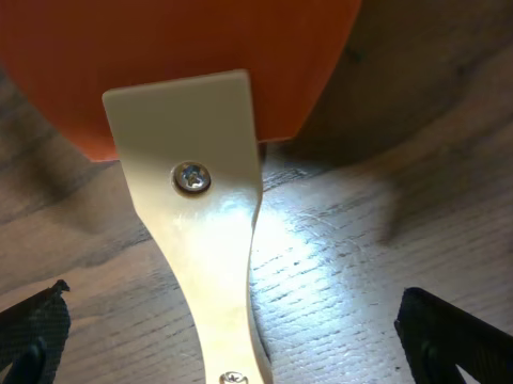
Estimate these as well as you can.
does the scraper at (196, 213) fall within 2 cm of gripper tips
nope
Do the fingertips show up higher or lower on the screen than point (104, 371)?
higher
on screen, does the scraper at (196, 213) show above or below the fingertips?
above
